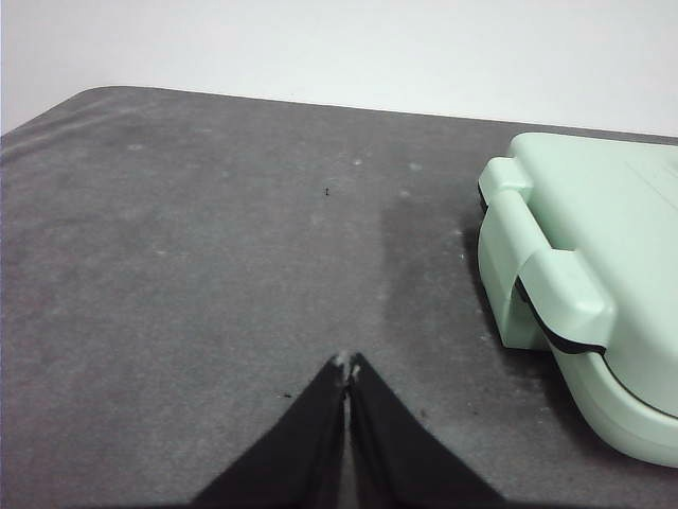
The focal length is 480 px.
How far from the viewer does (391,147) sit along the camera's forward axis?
57.2 centimetres

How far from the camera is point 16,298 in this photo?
302mm

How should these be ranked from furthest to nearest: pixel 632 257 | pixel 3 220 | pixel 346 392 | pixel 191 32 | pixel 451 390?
pixel 191 32 → pixel 3 220 → pixel 451 390 → pixel 632 257 → pixel 346 392

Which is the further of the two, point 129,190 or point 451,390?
point 129,190

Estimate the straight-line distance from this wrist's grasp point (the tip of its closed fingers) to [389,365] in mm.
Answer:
163

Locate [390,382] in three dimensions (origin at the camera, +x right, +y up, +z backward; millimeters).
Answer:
(24, -71, -270)

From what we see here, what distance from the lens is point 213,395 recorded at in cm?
25.3

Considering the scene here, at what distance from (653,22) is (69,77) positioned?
0.792 m

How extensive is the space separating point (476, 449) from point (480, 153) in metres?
0.414

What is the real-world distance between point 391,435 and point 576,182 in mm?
271

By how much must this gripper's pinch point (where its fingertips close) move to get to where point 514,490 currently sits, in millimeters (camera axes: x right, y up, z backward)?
(76, -79, -100)

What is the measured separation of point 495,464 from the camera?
0.765ft

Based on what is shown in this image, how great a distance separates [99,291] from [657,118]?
2.434ft

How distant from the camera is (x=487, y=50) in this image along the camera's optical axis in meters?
0.646

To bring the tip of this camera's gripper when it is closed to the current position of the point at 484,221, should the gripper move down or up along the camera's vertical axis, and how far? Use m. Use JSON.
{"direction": "up", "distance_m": 0.053}

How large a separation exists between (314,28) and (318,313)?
469mm

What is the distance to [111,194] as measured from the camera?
1.376 ft

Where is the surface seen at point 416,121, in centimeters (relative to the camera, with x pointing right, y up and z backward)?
(9.6, 18.3, -66.0)

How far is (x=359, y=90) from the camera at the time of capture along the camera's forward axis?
0.680 m

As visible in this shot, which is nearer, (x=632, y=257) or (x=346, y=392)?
(x=346, y=392)

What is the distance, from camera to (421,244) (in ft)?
1.296

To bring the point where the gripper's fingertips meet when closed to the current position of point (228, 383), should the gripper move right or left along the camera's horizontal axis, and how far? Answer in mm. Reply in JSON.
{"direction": "left", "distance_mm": 65}

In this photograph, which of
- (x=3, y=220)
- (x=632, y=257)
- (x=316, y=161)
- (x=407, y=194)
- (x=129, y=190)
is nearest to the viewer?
(x=632, y=257)

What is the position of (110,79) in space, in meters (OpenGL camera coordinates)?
(-0.333, 0.249, -0.683)

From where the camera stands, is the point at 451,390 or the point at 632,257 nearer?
the point at 632,257

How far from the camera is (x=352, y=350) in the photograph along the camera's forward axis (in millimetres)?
288

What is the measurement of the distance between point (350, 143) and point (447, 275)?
266 millimetres
